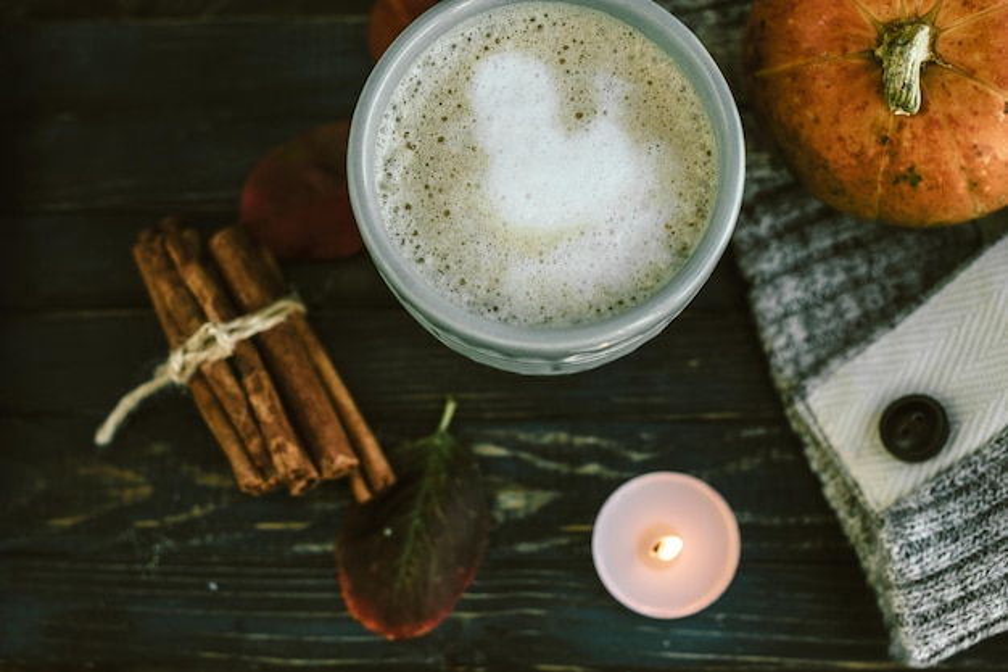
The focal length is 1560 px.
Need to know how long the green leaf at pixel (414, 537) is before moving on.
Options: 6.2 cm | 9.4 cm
6.2 cm

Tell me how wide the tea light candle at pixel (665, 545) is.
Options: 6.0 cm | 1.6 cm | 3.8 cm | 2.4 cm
3.8 cm

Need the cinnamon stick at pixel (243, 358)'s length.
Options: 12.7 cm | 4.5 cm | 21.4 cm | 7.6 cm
7.6 cm

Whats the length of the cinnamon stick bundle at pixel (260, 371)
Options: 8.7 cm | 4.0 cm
8.7 cm

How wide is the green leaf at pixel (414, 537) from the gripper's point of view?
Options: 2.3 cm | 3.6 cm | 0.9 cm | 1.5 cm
3.6 cm

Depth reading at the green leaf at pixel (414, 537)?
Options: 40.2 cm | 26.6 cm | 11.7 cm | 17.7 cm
40.2 cm

